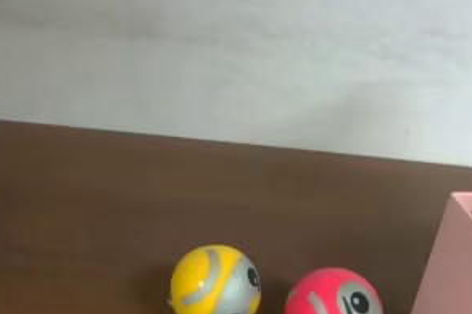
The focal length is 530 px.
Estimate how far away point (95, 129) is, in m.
0.654
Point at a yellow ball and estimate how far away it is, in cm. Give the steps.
Location: (216, 280)
Endpoints: (171, 290), (260, 290)
Span in pixels = 260 - 171 = 89 px
True span: about 5.6 cm
Distance = focal length * true span / span in pixels = 530 * 5.6 / 89 = 33.3 cm
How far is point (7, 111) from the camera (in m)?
0.661
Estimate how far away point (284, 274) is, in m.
0.413
